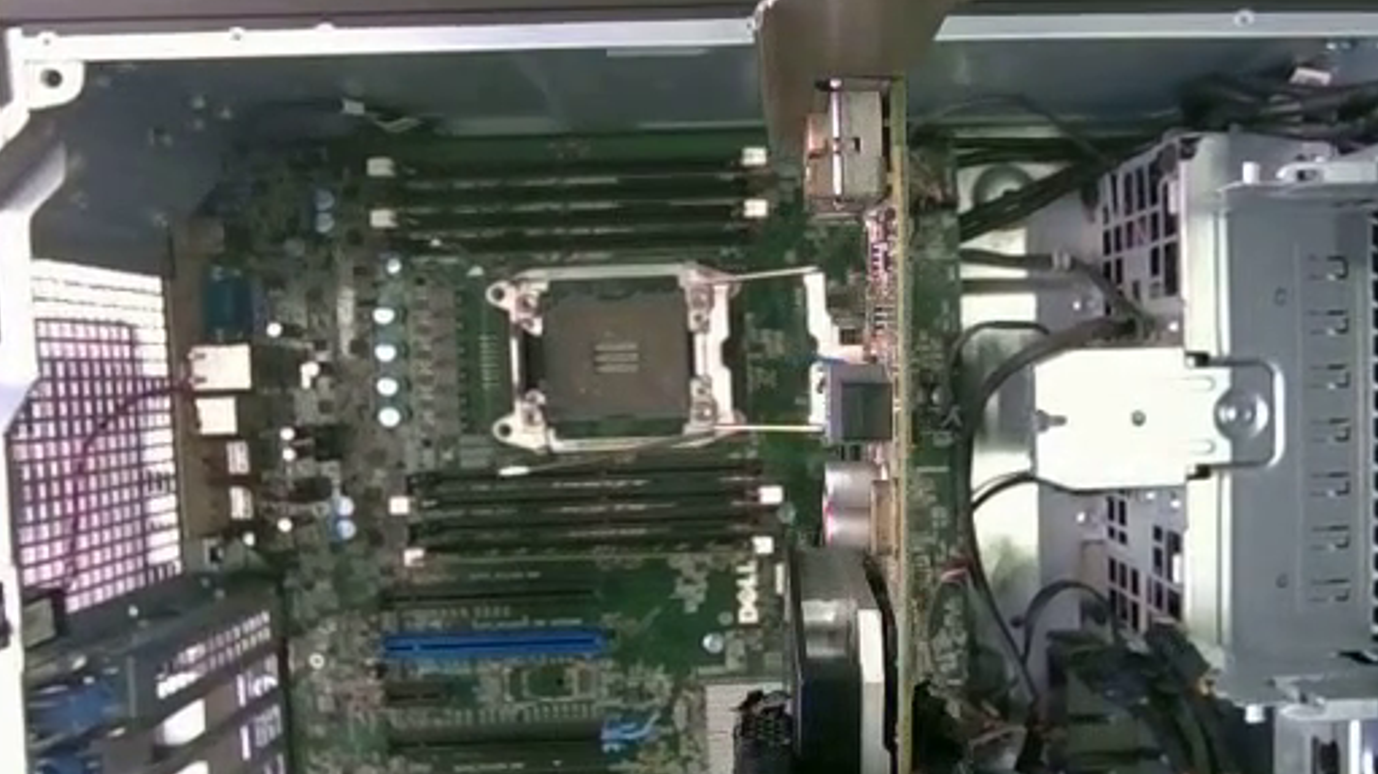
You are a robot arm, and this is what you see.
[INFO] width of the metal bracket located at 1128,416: 4.7 centimetres
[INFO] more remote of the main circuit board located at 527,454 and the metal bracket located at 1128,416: the main circuit board
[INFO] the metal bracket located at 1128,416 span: 8.4 centimetres
